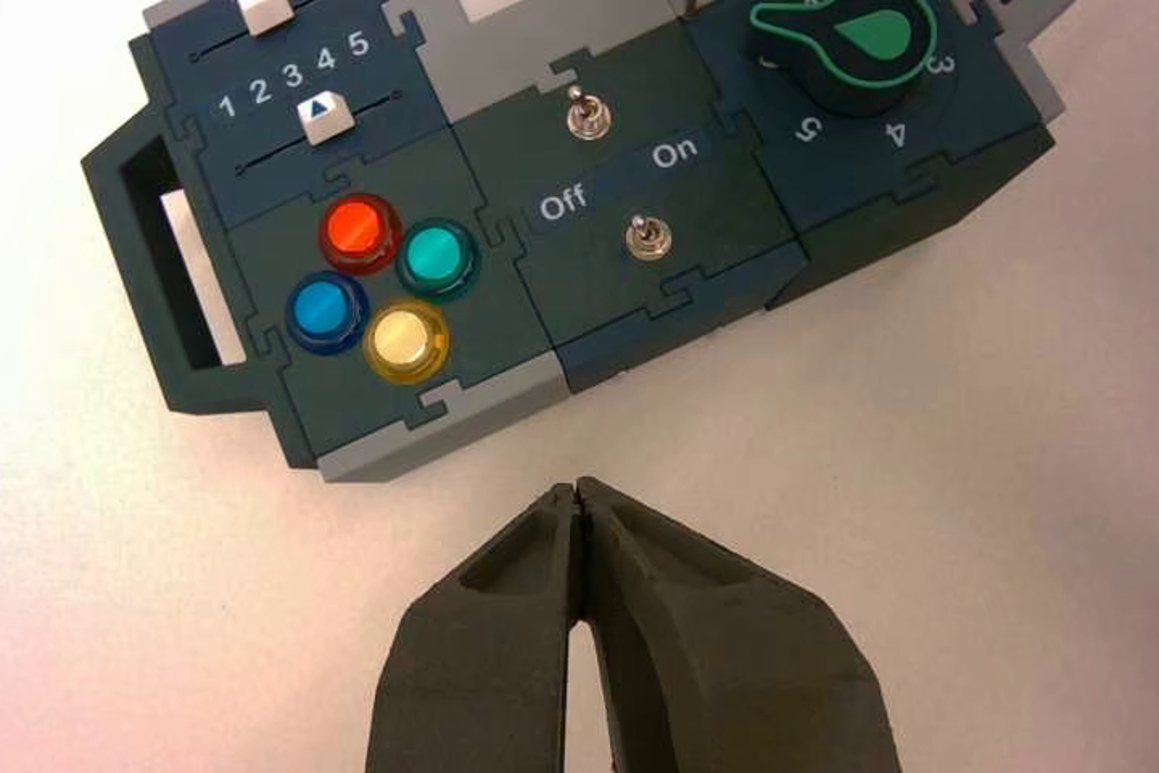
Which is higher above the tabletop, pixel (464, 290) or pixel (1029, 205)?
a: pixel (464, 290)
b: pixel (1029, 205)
a
